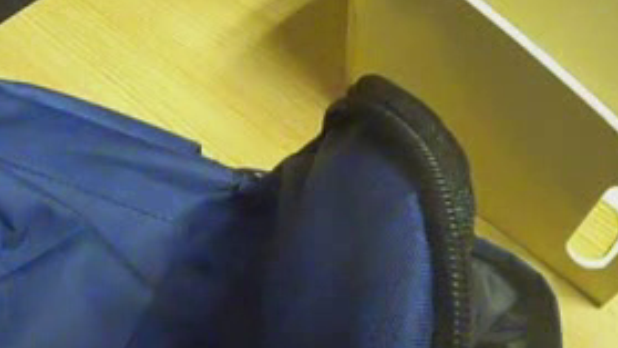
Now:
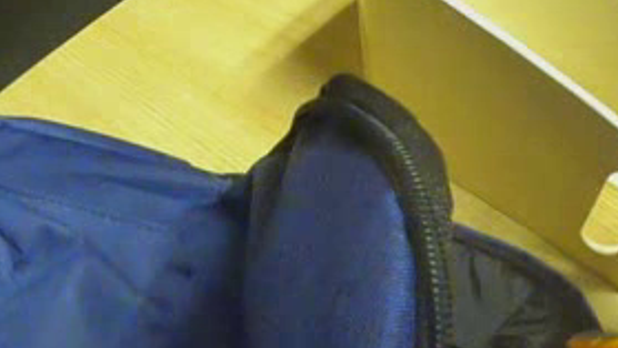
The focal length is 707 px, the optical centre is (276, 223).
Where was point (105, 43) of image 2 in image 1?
[70, 10]
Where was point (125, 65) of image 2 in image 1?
[89, 35]
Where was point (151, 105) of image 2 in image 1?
[115, 79]
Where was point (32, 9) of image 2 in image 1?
out of view
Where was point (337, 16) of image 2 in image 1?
out of view
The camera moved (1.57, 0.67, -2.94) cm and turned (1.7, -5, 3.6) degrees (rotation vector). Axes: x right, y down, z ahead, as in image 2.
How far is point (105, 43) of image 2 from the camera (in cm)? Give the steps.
Match in image 1: (70, 10)
Lens distortion: too large to triangulate
Depth ≈ 52.8 cm
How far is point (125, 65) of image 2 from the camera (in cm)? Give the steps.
Match in image 1: (89, 35)
Lens distortion: too large to triangulate
Depth ≈ 51.6 cm
